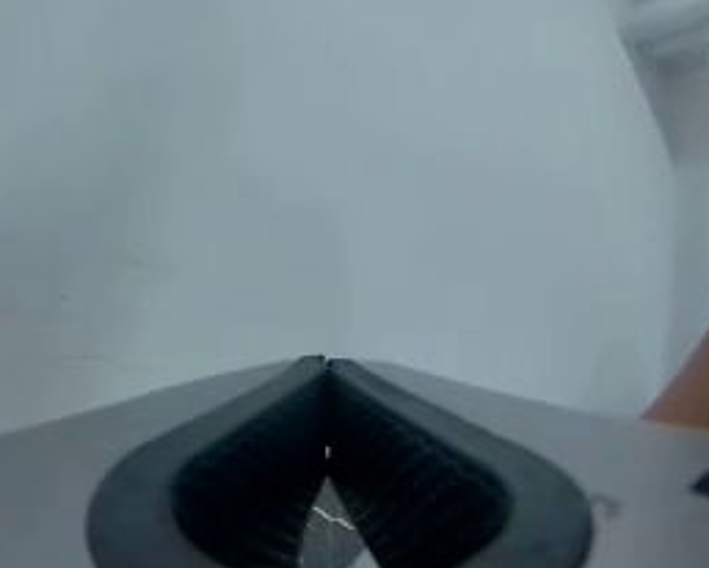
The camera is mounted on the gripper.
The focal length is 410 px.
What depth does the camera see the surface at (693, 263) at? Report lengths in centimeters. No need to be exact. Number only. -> 166
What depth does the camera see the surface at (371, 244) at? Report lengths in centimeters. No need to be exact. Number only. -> 82
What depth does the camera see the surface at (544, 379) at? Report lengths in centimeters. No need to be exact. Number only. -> 121
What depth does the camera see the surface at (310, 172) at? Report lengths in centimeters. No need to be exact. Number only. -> 73
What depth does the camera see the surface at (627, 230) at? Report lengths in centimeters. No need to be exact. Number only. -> 142
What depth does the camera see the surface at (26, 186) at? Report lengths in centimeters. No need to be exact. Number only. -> 49
